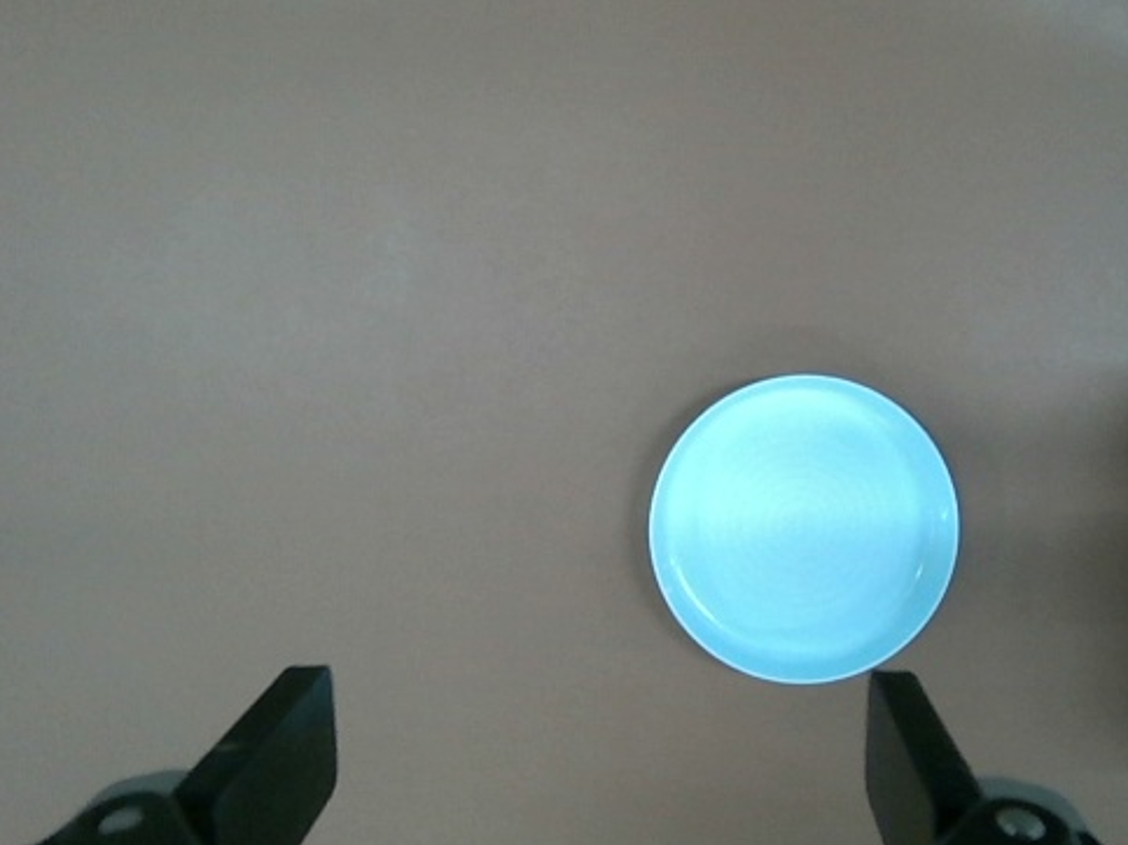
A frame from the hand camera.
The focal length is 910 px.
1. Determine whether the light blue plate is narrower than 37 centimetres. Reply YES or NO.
YES
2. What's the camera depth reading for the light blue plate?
55.7 centimetres
